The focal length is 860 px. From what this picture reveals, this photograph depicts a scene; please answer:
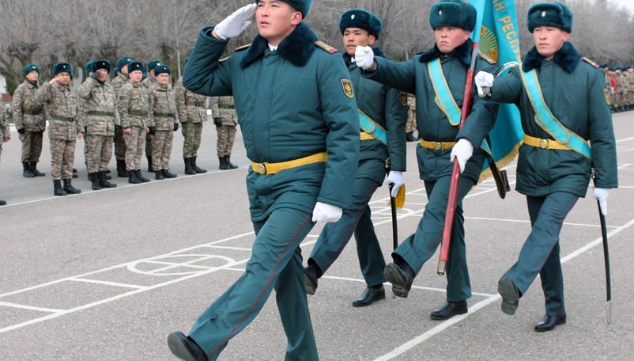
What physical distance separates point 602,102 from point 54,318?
4.07 m

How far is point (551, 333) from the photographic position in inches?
221

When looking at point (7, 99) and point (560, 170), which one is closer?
point (560, 170)

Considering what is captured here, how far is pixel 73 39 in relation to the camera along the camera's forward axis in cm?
3290

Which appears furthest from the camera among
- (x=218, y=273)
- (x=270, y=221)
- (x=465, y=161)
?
(x=218, y=273)

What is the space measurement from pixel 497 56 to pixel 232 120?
995 centimetres

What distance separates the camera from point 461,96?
19.4ft

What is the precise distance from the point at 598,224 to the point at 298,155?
5854mm

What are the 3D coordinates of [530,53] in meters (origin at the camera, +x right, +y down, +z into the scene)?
(1.46, -0.86, 5.77)

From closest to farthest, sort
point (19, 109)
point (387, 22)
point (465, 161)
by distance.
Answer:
point (465, 161), point (19, 109), point (387, 22)

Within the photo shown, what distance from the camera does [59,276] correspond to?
7532mm

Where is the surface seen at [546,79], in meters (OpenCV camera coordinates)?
(1.53, -0.67, 5.65)

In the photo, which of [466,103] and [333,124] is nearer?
[333,124]

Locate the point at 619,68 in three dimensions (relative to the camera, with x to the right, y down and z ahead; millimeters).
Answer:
(15006, -5548, 41817)

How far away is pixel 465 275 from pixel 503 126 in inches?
45.7

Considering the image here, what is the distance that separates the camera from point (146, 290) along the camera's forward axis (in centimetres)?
693

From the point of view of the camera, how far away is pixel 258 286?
14.0 feet

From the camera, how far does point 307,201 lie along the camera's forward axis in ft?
14.8

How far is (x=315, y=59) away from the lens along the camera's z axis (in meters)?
4.55

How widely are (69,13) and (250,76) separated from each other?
30.1m

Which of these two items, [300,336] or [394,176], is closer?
[300,336]

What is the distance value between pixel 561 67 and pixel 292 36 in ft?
6.77

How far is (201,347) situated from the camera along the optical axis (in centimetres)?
405
